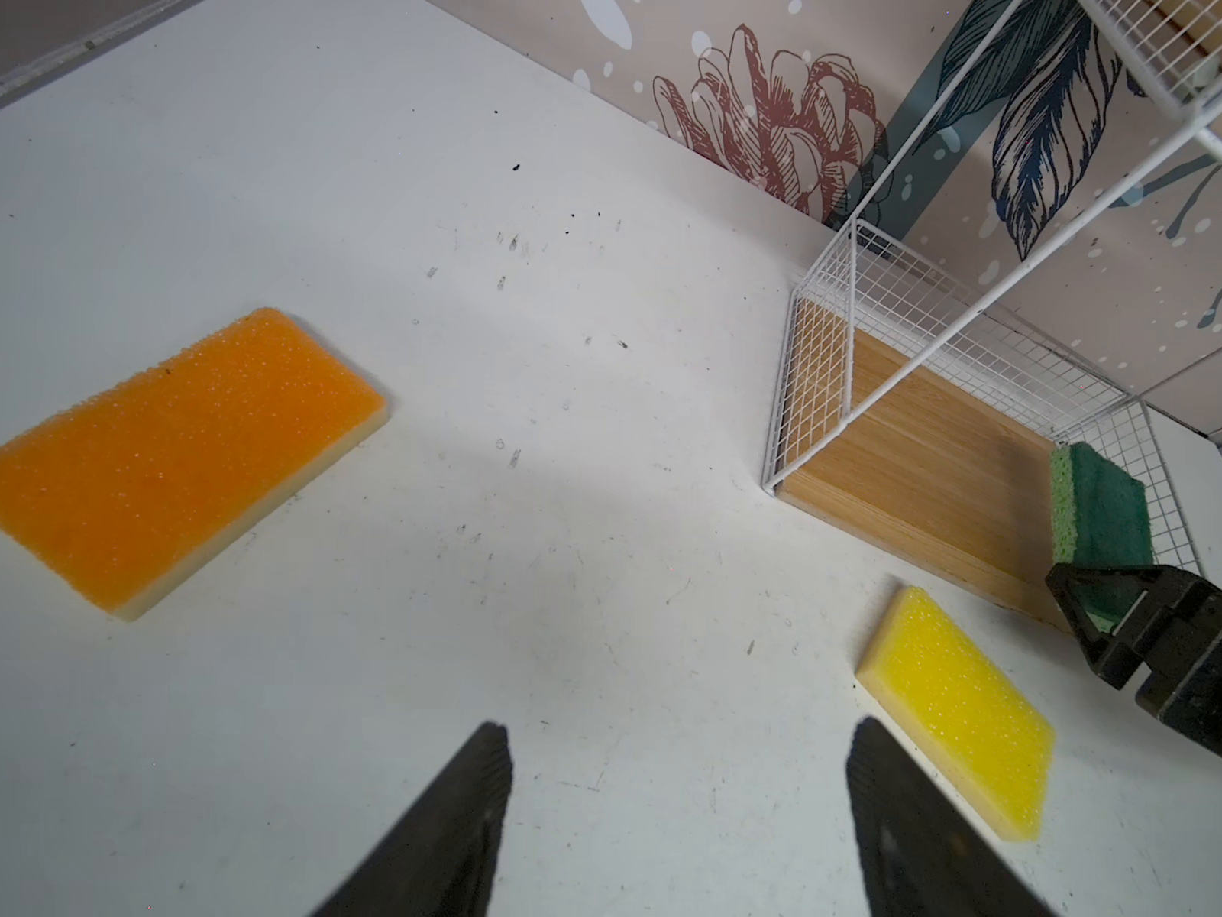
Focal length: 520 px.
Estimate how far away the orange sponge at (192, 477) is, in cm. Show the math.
True size ≈ 7.1 cm
Endpoints: (119, 384), (238, 535)
Size in pixels = √((238 - 119)² + (535 - 384)²) = 192 px
Depth = focal length · true size / size in pixels = 520 · 7.1 / 192 = 19.2 cm
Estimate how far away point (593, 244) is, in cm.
38.0
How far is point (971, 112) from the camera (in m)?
0.485
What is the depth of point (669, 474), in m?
0.311
